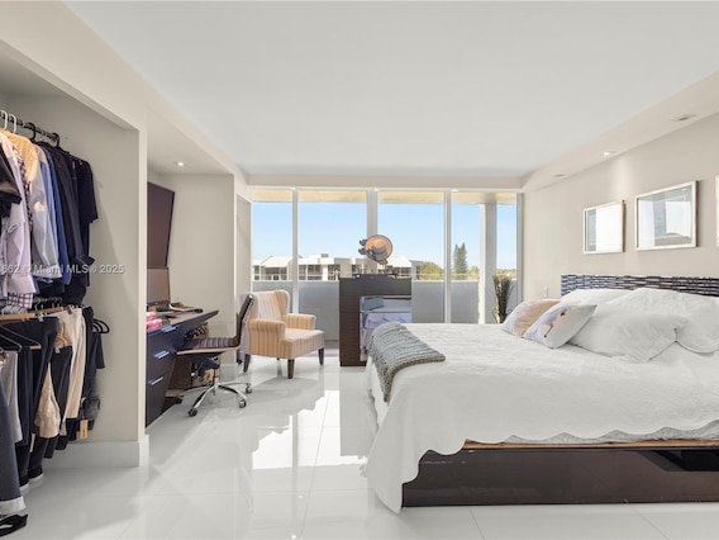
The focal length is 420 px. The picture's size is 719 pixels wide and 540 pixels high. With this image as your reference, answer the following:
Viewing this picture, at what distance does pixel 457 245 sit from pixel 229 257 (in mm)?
3292

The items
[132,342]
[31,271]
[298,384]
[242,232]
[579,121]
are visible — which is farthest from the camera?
[242,232]

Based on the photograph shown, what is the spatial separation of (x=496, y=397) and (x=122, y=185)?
8.49ft

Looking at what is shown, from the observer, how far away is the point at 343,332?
5536 mm

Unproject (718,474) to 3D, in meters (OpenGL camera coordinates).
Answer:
(1.96, -1.11, -2.25)

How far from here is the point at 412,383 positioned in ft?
7.37

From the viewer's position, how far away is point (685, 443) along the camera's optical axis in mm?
2212

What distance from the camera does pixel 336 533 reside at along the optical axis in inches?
80.3

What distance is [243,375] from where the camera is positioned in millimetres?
5082

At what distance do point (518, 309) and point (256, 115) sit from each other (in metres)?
2.86

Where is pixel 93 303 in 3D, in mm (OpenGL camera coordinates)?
(-1696, -214, -2708)

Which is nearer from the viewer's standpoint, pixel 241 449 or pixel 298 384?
pixel 241 449

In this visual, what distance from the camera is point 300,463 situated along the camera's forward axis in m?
2.78

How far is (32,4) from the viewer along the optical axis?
190 cm

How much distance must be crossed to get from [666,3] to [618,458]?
2.29 meters

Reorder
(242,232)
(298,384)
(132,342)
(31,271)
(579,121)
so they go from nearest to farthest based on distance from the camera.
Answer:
(31,271), (132,342), (579,121), (298,384), (242,232)

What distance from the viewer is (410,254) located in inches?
248

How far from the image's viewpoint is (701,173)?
10.2ft

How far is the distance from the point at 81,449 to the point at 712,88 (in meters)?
4.68

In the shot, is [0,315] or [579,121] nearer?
[0,315]

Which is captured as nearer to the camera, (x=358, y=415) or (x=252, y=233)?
(x=358, y=415)

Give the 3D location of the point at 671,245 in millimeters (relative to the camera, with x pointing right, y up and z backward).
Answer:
(2539, 201, -3365)

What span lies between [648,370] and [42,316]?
3.35 meters
